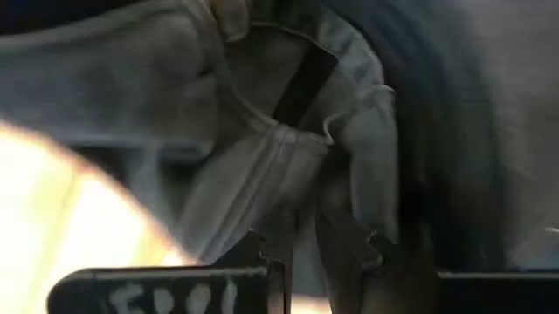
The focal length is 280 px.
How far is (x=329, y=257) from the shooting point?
0.09m

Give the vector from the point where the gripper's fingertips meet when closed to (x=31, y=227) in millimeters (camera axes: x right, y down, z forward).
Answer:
(-203, 33, 107)

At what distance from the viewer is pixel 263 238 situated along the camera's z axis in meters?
0.07

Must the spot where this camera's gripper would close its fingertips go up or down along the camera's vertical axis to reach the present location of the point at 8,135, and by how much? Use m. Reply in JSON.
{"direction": "up", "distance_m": 0.037}

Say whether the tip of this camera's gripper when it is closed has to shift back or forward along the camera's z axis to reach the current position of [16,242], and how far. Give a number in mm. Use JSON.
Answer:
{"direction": "forward", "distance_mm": 105}

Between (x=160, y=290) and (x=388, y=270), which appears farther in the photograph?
(x=388, y=270)

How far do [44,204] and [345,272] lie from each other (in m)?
0.25

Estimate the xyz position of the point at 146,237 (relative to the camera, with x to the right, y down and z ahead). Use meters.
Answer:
(-0.114, 0.066, 0.237)

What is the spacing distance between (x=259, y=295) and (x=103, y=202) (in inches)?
9.44

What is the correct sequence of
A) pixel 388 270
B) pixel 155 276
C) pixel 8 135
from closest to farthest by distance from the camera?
pixel 155 276 → pixel 388 270 → pixel 8 135

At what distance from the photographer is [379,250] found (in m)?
0.07

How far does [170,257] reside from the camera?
0.24 metres

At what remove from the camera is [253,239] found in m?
0.07

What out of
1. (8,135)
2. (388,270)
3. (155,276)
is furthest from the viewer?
(8,135)

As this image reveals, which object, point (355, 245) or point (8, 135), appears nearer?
point (355, 245)

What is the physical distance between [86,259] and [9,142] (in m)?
0.11

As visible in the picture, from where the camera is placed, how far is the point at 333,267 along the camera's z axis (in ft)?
0.27

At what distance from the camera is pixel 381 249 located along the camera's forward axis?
2.59 inches

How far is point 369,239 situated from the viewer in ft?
0.23

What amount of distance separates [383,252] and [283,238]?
2.4 cm

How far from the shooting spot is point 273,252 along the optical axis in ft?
0.21

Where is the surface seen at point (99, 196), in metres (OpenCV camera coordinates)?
(-0.148, 0.030, 0.227)

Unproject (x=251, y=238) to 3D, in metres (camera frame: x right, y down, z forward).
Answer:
(-0.007, 0.020, 0.071)

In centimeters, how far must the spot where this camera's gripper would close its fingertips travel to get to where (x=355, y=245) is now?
4.2

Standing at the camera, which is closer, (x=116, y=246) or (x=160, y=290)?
(x=160, y=290)

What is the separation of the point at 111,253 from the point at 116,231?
18 mm

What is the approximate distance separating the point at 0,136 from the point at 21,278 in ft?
0.36
